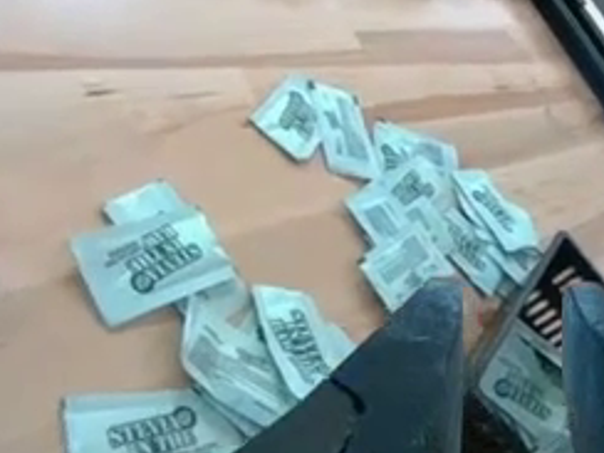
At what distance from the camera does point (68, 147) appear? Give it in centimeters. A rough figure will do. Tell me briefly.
From the lens, point (68, 147) is about 33 cm away.
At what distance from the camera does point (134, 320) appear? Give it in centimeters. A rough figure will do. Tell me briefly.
From the lens, point (134, 320) is about 31 cm away.
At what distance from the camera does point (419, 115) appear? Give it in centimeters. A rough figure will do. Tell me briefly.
From the lens, point (419, 115) is about 51 cm away.
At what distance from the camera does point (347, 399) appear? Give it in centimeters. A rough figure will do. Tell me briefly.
From the lens, point (347, 399) is about 8 cm away.
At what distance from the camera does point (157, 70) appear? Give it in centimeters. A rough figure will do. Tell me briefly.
From the lens, point (157, 70) is about 39 cm away.
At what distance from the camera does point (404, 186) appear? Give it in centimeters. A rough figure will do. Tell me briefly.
From the lens, point (404, 186) is about 44 cm away.
